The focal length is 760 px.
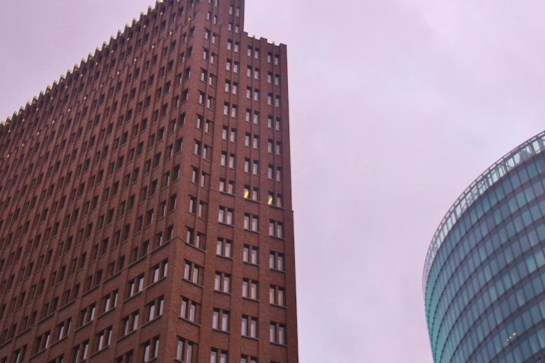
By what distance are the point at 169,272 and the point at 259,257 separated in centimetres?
1112

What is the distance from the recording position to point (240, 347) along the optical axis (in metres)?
71.2

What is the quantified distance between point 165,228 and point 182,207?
2726 mm

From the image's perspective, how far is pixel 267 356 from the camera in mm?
71871

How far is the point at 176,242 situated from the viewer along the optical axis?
74.5 meters

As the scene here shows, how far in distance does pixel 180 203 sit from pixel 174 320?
14262 millimetres

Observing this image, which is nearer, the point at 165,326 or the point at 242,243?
the point at 165,326

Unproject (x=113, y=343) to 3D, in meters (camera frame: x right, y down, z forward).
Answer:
(-15.09, 15.39, 72.01)

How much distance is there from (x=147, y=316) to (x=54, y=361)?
14961 millimetres

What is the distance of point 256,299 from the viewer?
2979 inches

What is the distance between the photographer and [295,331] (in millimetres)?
74697

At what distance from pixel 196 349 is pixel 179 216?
578 inches

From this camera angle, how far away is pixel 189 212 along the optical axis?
7889 centimetres

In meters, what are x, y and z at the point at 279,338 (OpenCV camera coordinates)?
(0.64, 15.26, 74.06)

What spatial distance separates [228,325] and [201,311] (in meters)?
3.06

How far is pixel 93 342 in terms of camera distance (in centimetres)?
7499

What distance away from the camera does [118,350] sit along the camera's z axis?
71.0 meters

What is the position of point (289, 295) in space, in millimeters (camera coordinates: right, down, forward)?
(1741, 11673, 77682)

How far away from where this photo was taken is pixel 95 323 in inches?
3016
